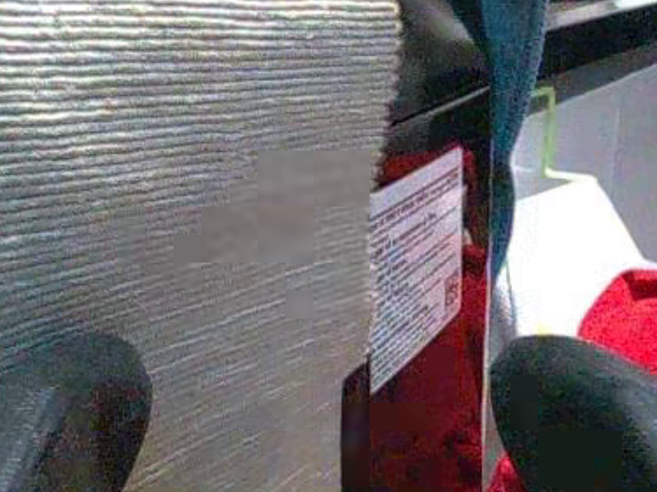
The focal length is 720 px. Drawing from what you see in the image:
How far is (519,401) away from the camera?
0.099m

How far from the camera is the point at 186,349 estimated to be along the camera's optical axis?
115 mm

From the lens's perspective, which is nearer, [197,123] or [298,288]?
[197,123]

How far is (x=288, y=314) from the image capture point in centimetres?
13.4

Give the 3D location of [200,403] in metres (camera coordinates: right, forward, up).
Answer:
(-0.022, 0.120, -0.027)

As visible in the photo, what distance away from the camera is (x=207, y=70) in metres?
0.111

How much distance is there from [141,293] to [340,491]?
0.087 metres

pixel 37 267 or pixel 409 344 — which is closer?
pixel 37 267

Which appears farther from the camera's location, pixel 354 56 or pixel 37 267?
pixel 354 56

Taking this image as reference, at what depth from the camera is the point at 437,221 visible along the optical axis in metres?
0.199

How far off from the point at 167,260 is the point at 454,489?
176 mm

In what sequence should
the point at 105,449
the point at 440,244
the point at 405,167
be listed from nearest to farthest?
1. the point at 105,449
2. the point at 405,167
3. the point at 440,244

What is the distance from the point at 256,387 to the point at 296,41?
2.46 inches

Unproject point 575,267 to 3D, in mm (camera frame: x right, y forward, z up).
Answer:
(203, 612, -19)

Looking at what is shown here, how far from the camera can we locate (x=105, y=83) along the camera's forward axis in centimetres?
9.7

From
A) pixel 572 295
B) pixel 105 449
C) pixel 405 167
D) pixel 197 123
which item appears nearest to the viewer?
pixel 105 449

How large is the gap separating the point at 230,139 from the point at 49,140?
0.106 feet

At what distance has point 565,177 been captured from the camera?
0.736 metres

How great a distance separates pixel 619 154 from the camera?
849mm

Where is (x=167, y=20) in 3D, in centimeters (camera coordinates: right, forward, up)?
(-2.4, 10.4, 3.3)

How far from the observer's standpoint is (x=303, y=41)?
125 millimetres

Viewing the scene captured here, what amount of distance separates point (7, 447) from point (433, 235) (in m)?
0.146

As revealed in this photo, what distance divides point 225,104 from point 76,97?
0.087 feet
